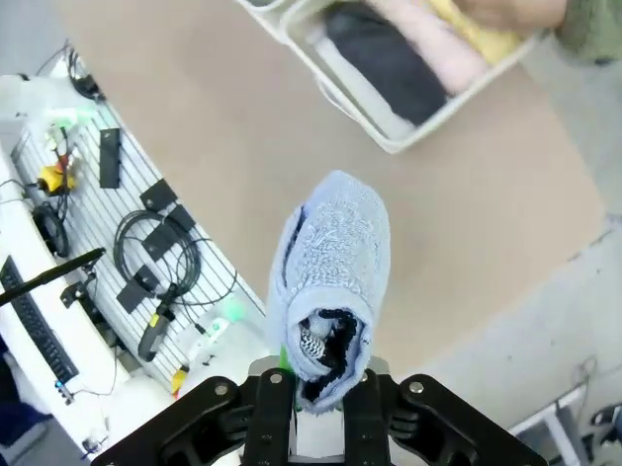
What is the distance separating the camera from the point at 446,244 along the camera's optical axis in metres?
0.545

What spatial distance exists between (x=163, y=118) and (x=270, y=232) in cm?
28.4

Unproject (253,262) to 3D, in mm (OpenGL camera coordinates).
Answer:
(-99, -50, -610)

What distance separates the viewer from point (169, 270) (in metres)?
0.775

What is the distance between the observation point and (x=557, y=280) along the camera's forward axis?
1366 millimetres

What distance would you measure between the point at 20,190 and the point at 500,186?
121.9cm

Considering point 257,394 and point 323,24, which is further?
point 323,24

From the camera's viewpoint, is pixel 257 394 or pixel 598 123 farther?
pixel 598 123

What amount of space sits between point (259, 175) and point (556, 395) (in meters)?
1.928

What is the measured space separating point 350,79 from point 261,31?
0.566 feet

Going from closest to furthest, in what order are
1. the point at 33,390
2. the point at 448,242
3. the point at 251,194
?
the point at 448,242, the point at 251,194, the point at 33,390

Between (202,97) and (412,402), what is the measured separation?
1.937 feet

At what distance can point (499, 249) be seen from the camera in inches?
20.84

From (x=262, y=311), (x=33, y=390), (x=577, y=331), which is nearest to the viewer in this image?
(x=262, y=311)

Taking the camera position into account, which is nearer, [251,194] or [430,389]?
[430,389]

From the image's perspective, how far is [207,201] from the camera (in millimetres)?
603

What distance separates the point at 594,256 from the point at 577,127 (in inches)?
23.63

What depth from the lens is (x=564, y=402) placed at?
4.806ft

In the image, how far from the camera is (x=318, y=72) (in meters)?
0.402

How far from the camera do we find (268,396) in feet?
0.302

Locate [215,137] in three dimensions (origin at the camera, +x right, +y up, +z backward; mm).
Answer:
(-161, 161, -576)

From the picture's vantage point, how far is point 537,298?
140.0cm

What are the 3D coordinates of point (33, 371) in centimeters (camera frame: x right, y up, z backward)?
(-100.5, -49.4, -94.1)
